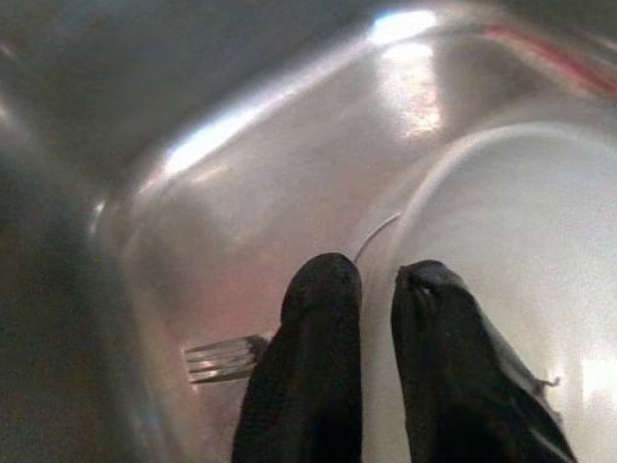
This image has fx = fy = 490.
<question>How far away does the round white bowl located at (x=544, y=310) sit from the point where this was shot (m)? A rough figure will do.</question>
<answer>0.15 m</answer>
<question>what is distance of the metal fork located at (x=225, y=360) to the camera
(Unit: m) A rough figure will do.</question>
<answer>0.25 m</answer>
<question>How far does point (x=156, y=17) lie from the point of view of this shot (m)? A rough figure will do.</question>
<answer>0.27 m</answer>
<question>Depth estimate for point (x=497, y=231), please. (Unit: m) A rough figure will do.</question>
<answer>0.14 m</answer>
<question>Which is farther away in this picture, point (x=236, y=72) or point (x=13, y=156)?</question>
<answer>point (x=236, y=72)</answer>
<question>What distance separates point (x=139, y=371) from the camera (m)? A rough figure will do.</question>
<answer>0.25 m</answer>
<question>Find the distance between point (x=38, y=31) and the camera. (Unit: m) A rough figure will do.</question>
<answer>0.24 m</answer>
